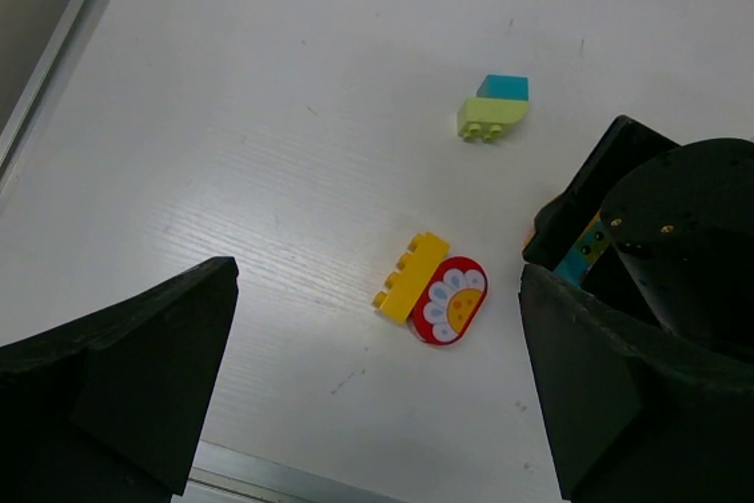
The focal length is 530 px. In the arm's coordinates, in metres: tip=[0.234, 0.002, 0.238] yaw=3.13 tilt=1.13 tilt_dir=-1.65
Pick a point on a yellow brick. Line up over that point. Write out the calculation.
Yellow brick: pixel (410, 275)
Spot straight below the gripper: (343, 315)
Offset right in the image ~ 0.043 m
Offset up in the image ~ 0.025 m
Image right, in the arm's axes = (cos(yaw), sin(yaw)) = (cos(3.13), sin(3.13)) = (-1.000, 0.012)
Image up, in the arm's axes = (-sin(yaw), cos(yaw)) = (-0.012, -1.000)
Move = offset right * image right + offset up * image up = 0.043 * (-1.000, 0.012) + 0.025 * (-0.012, -1.000) = (-0.043, -0.024) m
New position = tip + move = (0.234, 0.002) + (-0.043, -0.024) = (0.191, -0.022) m
Distance to move = sqrt((-0.043)**2 + (-0.024)**2) = 0.049 m
Lined up to begin with (within 0.02 m)? 0.049 >= 0.02, so no
